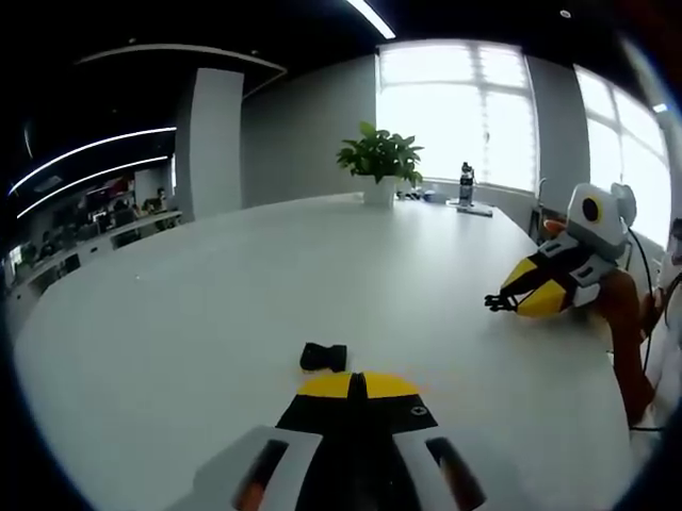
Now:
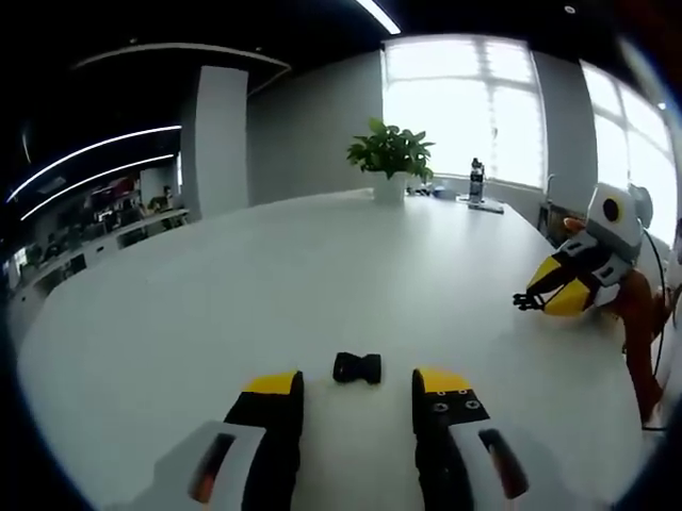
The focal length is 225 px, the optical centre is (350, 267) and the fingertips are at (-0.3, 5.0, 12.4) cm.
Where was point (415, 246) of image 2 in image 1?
[404, 250]
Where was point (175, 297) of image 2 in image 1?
[167, 293]
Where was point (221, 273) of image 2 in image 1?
[211, 271]
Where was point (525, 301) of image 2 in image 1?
[497, 303]
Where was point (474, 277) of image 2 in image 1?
[464, 280]
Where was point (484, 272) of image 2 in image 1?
[473, 275]
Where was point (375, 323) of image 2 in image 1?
[363, 324]
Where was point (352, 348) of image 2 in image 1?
[324, 340]
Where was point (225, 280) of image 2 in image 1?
[215, 278]
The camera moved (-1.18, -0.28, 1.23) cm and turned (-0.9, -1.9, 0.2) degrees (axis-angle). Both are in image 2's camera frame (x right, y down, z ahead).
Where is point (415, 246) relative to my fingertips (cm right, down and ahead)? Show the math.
Same point in image 1: (404, 250)
Lens distortion: small
Without the rotation = (404, 250) rotated by (0.9, 1.9, -0.2) degrees = (412, 246)
Shift in x = 412 − 415 = -3 px, too small to triangulate
Estimated depth ≈ 34.5 cm
Right of the camera ≈ 10.2 cm
Down from the camera ≈ -3.4 cm
From the fingertips = (right, down, depth) − fingertips = (10.2, -3.4, 34.5) − (-0.3, 5.0, 12.4) = (10.5, -8.4, 22.1) cm
Between the fingers? no
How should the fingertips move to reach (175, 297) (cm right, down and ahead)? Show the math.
Same point in image 1: (167, 293)
Lens distortion: too large to triangulate
Estimated depth ≈ 20.6 cm
Right of the camera ≈ -20.8 cm
Down from the camera ≈ 3.5 cm
From the fingertips = (right, down, depth) − fingertips = (-20.8, 3.5, 20.6) − (-0.3, 5.0, 12.4) = (-20.5, -1.5, 8.2) cm
Between the fingers? no
